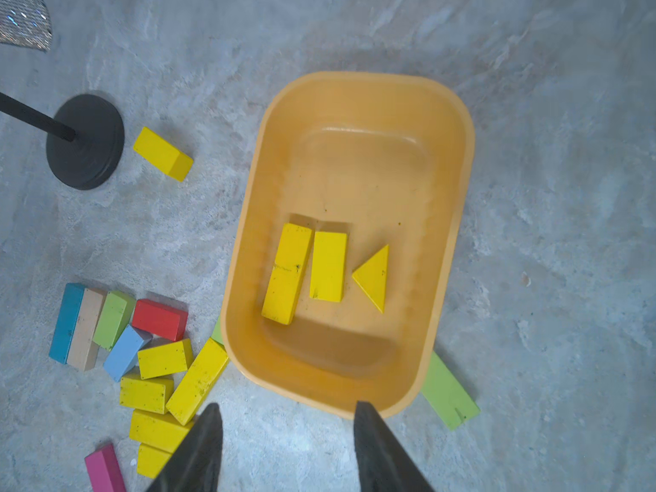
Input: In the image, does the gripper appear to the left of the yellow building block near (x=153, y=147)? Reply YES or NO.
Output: NO
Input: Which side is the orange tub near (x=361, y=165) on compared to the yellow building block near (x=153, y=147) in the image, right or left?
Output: right
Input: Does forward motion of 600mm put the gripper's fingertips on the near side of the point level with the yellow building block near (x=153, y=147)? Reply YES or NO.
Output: NO
